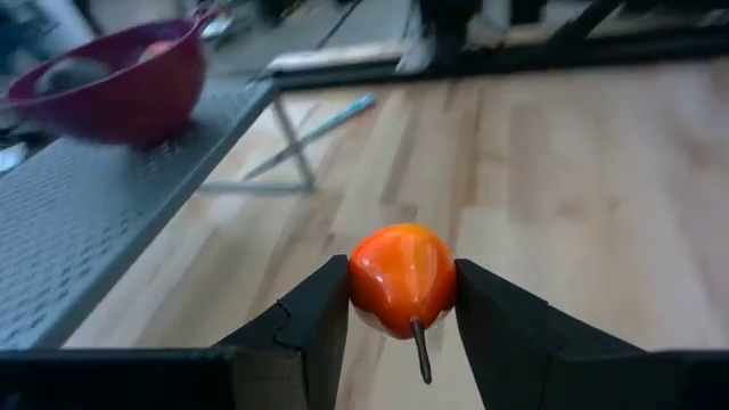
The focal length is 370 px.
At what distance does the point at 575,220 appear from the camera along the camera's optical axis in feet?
1.077

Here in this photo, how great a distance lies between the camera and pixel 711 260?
275 millimetres

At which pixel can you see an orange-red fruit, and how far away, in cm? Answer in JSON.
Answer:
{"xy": [401, 277], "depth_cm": 8.7}

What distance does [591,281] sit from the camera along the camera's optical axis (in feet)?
0.932

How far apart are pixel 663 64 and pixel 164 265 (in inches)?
26.05

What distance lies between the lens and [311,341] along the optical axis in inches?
2.44

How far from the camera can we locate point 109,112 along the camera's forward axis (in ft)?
0.827

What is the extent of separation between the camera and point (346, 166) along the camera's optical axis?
0.463 meters

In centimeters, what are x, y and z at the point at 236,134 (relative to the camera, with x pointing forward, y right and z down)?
(30.9, -11.0, -6.2)

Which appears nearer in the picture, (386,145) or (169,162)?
(169,162)

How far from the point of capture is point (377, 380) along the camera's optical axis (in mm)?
265

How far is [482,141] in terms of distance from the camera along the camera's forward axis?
1.444 feet

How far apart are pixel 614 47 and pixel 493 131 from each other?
0.233 metres

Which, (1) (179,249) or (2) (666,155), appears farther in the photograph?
(1) (179,249)

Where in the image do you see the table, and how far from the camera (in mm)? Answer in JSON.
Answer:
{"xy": [570, 229], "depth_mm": 323}

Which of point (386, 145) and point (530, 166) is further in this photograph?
point (386, 145)

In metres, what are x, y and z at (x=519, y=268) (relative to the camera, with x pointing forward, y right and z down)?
(0.306, 0.127, 0.050)

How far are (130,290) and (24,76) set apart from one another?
0.216 meters

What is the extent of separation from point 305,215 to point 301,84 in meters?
0.335
